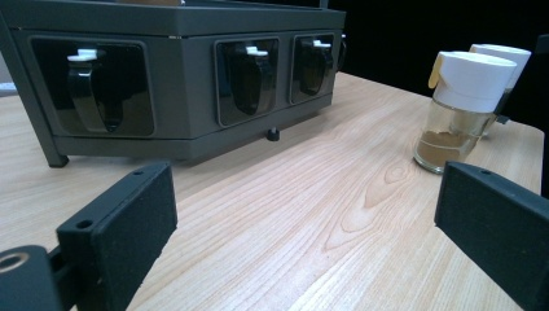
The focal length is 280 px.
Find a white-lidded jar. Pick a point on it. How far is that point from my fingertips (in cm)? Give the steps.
Where the fingertips would meet: at (298, 174), depth ≈ 11.4 cm
White-lidded jar: at (469, 78), depth ≈ 24.0 cm
Ahead = object depth − fingertip depth = 24.0 − 11.4 = 12.6 cm
Right of the fingertips ≈ 15.8 cm
Down from the fingertips ≈ -7.4 cm
Total distance = √(ahead² + right² + down²) = √(12.6² + 15.8² + (-7.4)²) = 21.5 cm
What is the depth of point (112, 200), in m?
0.069
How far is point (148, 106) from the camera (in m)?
0.218
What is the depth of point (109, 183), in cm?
22.9
